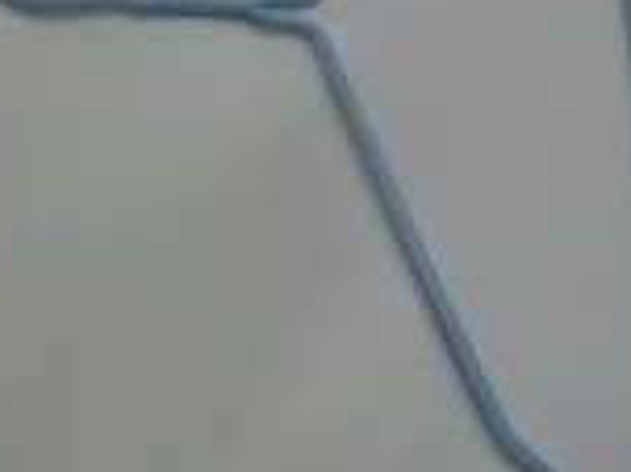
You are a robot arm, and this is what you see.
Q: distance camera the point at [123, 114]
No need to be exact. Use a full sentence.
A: In camera coordinates, the point at [123, 114] has a depth of 10 in.
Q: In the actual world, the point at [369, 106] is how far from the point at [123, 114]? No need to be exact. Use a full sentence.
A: The estimated distance from the point at [123, 114] to the point at [369, 106] is 3 in.
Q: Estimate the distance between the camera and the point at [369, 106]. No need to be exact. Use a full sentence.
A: The point at [369, 106] is at a depth of 10 in.
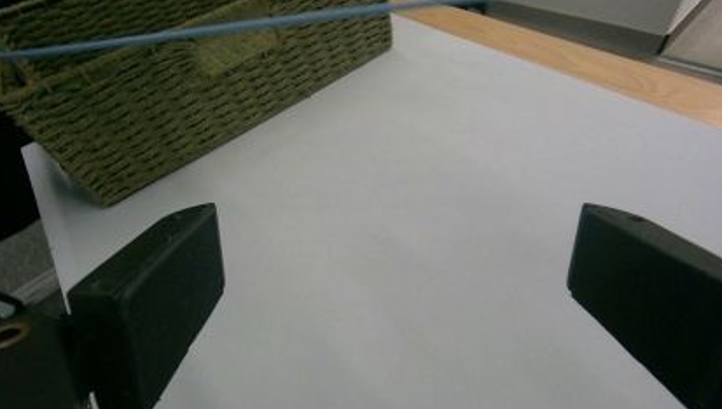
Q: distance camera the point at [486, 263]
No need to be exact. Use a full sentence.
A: In camera coordinates, the point at [486, 263] has a depth of 11 in.
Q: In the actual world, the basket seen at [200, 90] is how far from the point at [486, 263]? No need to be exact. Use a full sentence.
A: The estimated distance from the point at [486, 263] to the basket seen at [200, 90] is 12 in.
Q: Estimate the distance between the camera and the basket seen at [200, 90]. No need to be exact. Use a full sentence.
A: The basket seen at [200, 90] is at a depth of 14 in.
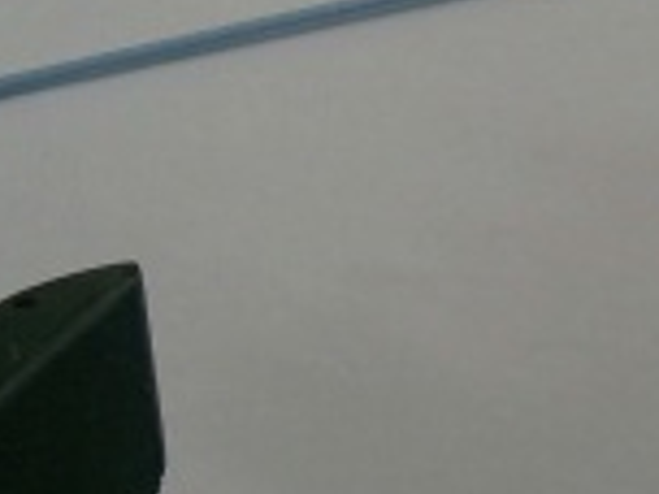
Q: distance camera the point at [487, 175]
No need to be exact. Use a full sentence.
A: In camera coordinates, the point at [487, 175] has a depth of 9 in.
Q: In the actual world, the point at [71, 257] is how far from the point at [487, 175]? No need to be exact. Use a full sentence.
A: The estimated distance from the point at [487, 175] to the point at [71, 257] is 4 in.
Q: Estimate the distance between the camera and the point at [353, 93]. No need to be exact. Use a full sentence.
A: The point at [353, 93] is at a depth of 10 in.
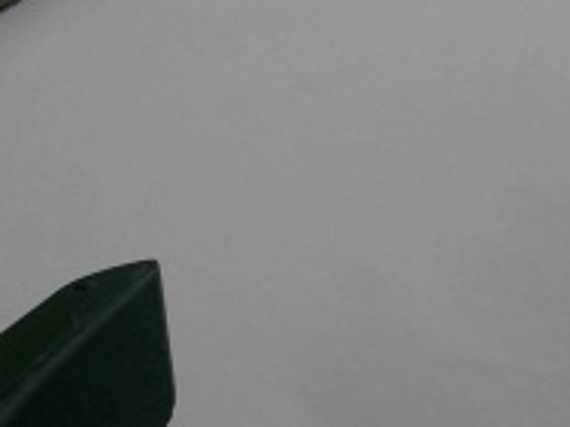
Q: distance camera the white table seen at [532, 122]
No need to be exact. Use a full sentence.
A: In camera coordinates, the white table seen at [532, 122] has a depth of 10 in.
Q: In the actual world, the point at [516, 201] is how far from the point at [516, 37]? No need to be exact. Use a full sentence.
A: The estimated distance from the point at [516, 37] to the point at [516, 201] is 4 in.
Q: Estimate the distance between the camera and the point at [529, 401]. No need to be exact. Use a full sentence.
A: The point at [529, 401] is at a depth of 7 in.
